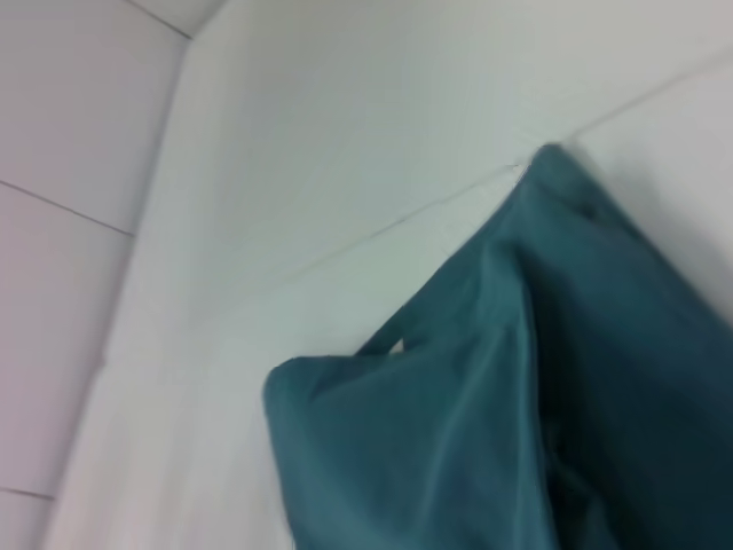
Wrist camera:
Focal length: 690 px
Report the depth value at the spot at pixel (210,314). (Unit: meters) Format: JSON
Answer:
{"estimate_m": 0.738}
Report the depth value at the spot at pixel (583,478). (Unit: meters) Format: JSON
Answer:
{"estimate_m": 0.316}
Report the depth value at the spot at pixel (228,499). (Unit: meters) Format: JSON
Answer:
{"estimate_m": 0.574}
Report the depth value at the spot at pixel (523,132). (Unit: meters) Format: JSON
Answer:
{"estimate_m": 0.457}
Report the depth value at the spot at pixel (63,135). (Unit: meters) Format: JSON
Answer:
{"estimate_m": 1.024}
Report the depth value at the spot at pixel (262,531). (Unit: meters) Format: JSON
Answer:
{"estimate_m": 0.519}
